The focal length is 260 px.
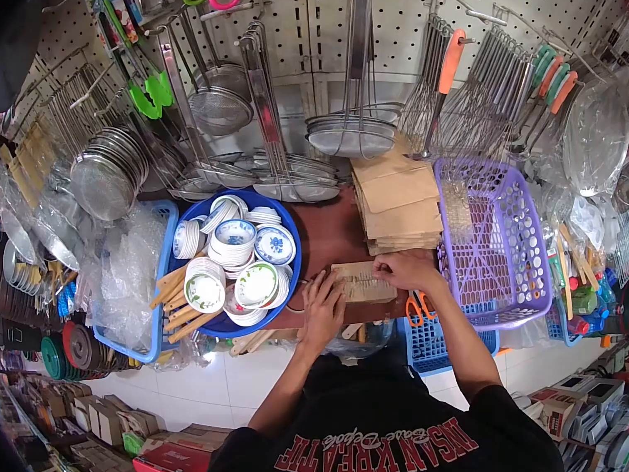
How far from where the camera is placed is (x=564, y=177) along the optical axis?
0.33 m

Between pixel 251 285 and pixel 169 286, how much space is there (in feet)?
0.67

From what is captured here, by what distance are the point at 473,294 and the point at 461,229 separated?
190 millimetres

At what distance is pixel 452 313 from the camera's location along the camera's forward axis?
1.243ft

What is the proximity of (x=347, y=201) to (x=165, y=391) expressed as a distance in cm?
180.2

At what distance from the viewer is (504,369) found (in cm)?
113.4

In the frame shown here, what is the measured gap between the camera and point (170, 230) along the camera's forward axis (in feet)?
1.84

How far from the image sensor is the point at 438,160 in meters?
0.58

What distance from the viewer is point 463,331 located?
361 millimetres

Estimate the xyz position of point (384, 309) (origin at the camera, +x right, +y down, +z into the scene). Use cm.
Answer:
(17.0, 18.2, 59.9)

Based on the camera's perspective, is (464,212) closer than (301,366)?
No

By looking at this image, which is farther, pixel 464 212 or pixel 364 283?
pixel 464 212

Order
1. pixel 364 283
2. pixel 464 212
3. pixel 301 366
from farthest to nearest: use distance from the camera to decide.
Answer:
pixel 464 212, pixel 364 283, pixel 301 366

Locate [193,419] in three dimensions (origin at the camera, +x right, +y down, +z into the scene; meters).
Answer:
(-0.868, 1.236, 1.267)

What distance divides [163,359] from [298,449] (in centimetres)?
96.8

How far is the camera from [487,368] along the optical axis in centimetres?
31.6

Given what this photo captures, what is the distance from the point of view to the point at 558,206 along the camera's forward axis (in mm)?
584

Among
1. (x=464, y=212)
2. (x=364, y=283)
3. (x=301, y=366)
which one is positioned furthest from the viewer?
(x=464, y=212)

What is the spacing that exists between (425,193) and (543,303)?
44.8 centimetres

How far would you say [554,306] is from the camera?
649 millimetres

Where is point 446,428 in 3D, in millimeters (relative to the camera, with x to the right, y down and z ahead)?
(167, 261, 236)

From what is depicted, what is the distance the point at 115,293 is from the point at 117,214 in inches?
9.34
